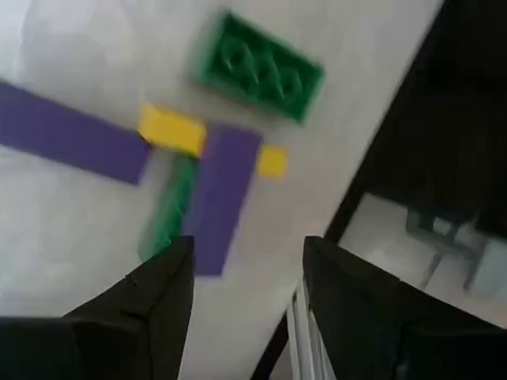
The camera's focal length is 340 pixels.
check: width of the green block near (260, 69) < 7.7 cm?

yep

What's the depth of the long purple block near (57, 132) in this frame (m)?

0.145 m

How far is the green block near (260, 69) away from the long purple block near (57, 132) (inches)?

3.9 in

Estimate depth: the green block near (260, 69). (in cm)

16.9 cm

